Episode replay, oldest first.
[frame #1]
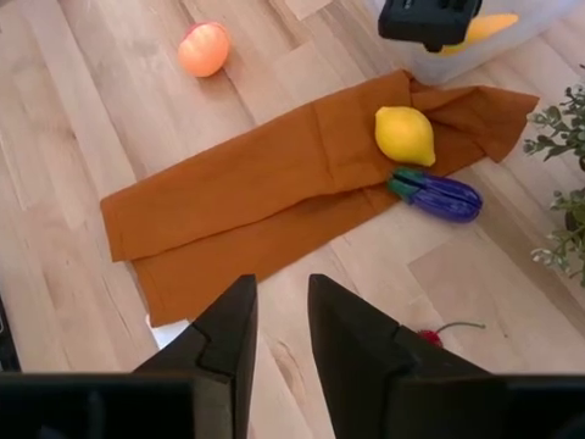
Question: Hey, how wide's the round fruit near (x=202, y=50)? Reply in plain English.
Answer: Somewhere near 4.6 cm.

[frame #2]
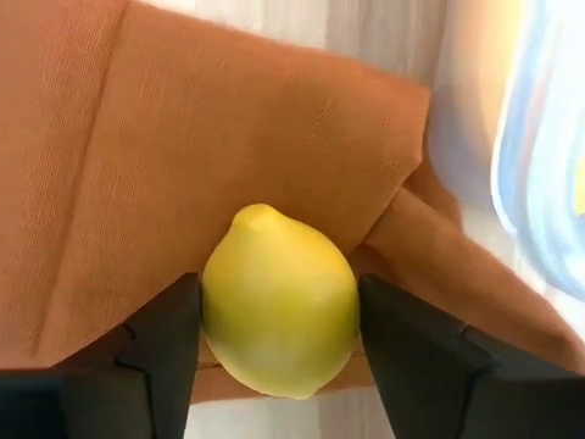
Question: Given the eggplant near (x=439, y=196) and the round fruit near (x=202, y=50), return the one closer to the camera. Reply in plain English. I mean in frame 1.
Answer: That's the eggplant.

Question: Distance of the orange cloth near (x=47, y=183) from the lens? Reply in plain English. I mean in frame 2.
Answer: 10.8 cm from the camera.

